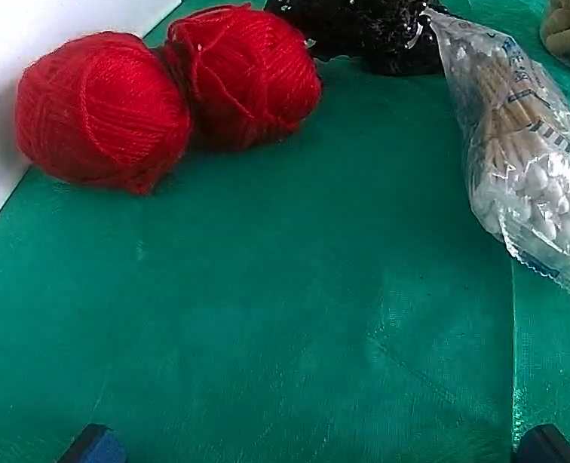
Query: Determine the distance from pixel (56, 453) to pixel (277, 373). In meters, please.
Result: They're about 0.070 m apart.
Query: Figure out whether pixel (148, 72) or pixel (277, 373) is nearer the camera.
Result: I'd say pixel (277, 373).
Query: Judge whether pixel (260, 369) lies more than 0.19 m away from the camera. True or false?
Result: False
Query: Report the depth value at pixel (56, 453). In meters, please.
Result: I'd say 0.111 m.
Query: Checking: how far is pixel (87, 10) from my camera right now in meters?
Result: Roughly 0.227 m.
